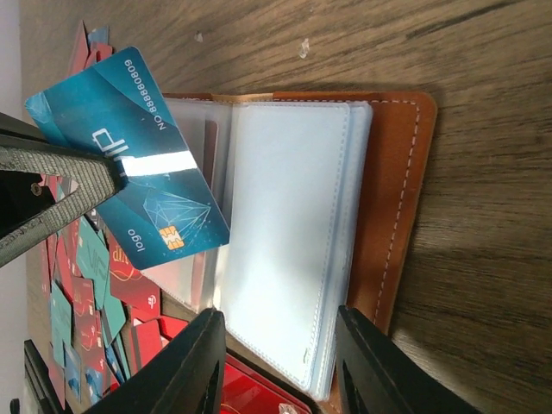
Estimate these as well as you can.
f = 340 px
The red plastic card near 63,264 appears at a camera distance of 393 mm.
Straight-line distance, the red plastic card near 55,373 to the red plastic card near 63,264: 163 mm.
